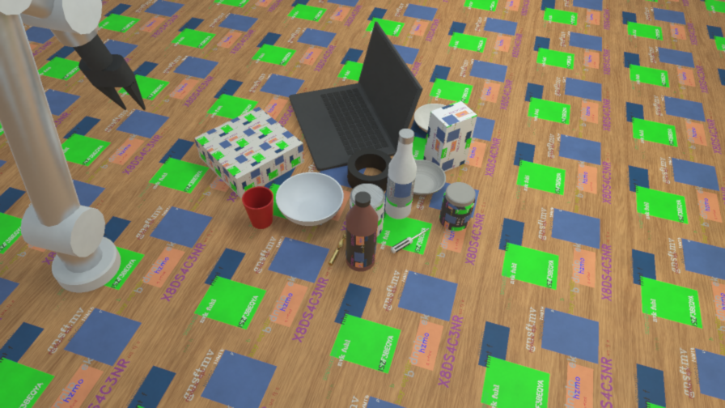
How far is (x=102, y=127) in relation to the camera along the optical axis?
4.577ft

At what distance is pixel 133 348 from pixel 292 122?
707 mm

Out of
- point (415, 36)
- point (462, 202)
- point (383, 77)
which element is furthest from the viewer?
point (415, 36)

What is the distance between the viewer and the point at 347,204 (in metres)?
1.233

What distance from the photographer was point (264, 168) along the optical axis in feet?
4.054

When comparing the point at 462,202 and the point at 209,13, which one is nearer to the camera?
the point at 462,202

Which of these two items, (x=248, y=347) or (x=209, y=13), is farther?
(x=209, y=13)

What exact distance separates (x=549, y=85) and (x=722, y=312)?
31.06 inches

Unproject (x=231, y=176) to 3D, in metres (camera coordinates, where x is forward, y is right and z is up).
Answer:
(1.207, -0.301, 0.062)

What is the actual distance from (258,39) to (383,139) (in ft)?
2.088

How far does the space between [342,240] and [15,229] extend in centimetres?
72.4

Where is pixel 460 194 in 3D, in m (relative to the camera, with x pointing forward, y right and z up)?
(1.129, 0.212, 0.020)

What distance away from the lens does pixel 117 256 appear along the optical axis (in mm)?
1089

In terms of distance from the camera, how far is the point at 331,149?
1.342 meters

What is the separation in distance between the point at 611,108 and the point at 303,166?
90.1cm

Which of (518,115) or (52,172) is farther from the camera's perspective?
(518,115)

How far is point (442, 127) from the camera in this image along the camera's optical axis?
1.210 m

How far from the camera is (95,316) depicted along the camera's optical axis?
1.019 m

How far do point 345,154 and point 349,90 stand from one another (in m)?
0.271

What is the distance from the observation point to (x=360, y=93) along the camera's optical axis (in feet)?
4.936

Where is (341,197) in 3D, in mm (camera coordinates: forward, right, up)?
(1184, -47, 16)

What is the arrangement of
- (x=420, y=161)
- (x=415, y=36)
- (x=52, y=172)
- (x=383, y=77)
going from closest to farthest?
(x=52, y=172) → (x=420, y=161) → (x=383, y=77) → (x=415, y=36)

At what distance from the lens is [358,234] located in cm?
101.4
